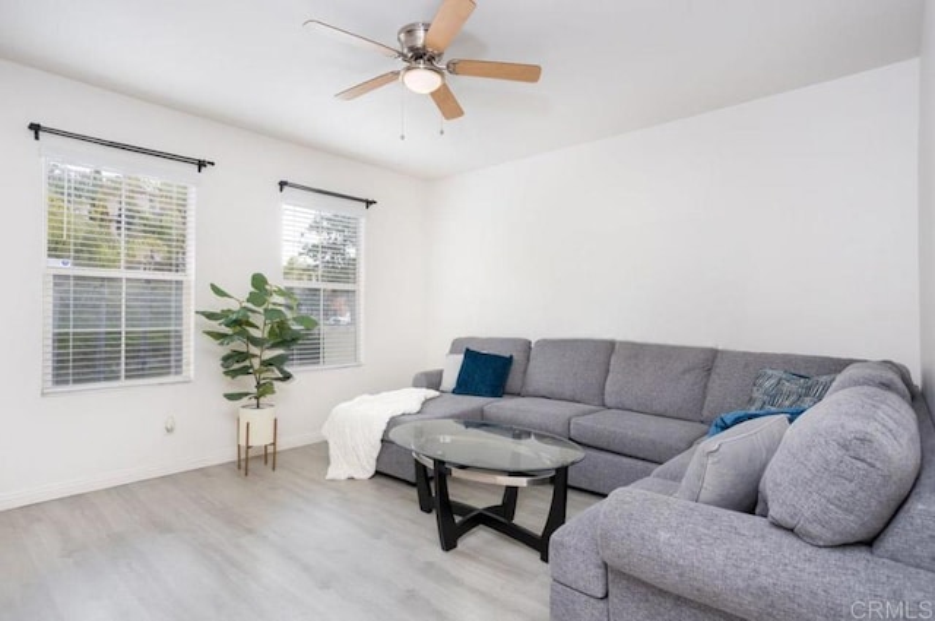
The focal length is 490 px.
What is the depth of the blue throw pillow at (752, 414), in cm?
186.2
